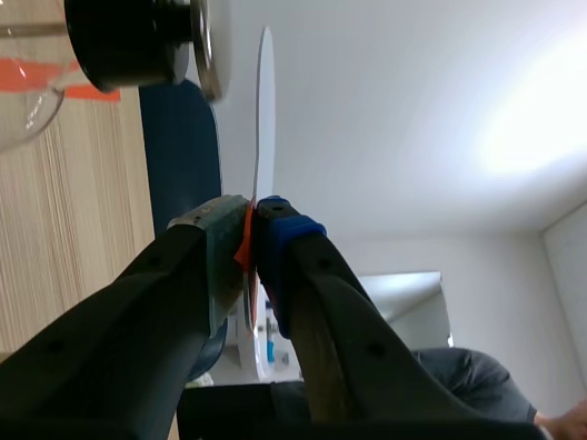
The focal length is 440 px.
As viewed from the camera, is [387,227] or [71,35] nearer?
[71,35]

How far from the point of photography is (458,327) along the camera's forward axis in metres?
2.724

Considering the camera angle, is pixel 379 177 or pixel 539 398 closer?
pixel 379 177

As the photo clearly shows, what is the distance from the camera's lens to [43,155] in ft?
1.004

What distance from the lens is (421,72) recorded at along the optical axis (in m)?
1.424

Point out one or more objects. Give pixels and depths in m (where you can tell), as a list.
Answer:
- paddle disc (262,117)
- metal cap (204,16): 0.110 m

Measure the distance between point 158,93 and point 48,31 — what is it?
0.455 metres

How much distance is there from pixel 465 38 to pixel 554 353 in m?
2.178

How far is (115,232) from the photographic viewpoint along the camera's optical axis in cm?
42.6

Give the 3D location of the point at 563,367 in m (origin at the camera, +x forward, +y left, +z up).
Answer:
(2.599, -1.608, -0.878)

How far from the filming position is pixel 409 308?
320.0 cm

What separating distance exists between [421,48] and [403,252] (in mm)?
1772

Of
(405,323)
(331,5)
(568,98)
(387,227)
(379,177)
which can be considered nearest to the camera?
(331,5)

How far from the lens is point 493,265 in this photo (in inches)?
111.54

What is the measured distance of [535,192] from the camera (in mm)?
2312

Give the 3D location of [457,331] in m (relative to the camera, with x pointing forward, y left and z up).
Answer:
(2.714, -1.016, -0.691)

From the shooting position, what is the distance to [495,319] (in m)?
2.720

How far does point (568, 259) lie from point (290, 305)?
119.54 inches
